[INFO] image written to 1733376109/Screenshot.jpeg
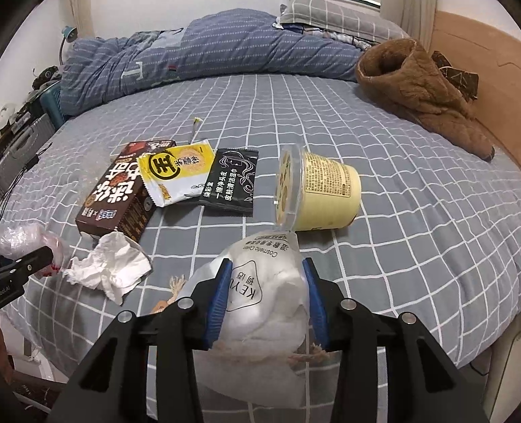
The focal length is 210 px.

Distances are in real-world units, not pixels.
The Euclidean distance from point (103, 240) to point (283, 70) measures 81.4 centimetres.
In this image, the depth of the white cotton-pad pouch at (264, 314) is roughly 9.8 centimetres.
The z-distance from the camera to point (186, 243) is 20.4 centimetres.
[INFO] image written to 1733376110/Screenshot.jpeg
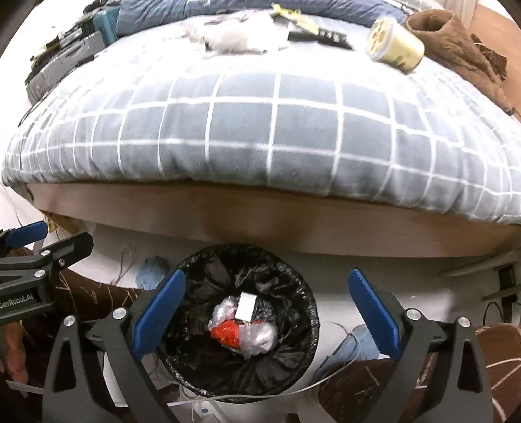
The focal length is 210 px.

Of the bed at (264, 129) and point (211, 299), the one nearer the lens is the bed at (264, 129).
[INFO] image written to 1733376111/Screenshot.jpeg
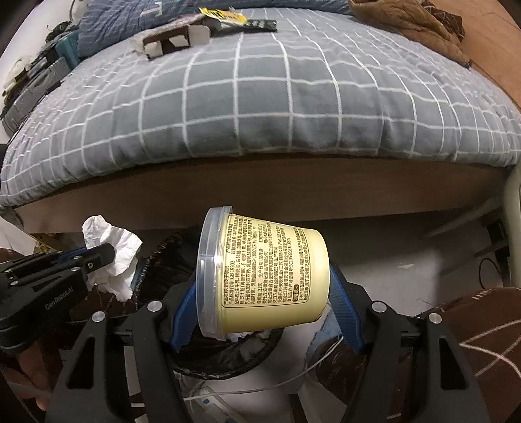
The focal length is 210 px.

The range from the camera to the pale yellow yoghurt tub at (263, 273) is 9.5 centimetres.
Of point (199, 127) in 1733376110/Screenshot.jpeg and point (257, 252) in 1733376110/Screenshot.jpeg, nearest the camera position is point (199, 127) in 1733376110/Screenshot.jpeg.
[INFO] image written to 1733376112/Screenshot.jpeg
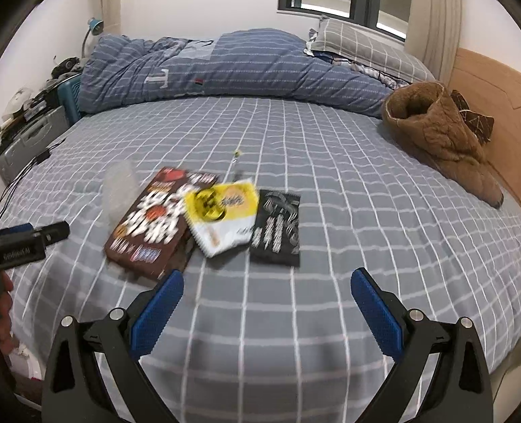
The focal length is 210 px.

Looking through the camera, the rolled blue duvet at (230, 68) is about 63.5 centimetres away.
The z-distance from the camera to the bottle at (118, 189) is 27.0 centimetres.
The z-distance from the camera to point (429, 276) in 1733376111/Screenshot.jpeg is 51.9 centimetres.
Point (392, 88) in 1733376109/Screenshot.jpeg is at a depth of 39.3 centimetres.
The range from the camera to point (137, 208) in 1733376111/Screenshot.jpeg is 31.3 centimetres.
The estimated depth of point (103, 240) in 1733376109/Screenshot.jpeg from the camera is 15.1 centimetres.
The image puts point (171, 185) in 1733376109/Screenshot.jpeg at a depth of 22.0 centimetres.
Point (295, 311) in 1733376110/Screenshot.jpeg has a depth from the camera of 32.4 centimetres.
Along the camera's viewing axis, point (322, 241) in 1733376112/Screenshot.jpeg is 25.0 centimetres out.
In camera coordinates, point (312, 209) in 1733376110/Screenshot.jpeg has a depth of 22.7 centimetres.
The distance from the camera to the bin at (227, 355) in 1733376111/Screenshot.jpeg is 33.4 centimetres.
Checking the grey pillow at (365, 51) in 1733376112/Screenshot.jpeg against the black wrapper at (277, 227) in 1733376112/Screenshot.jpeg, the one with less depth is the black wrapper.
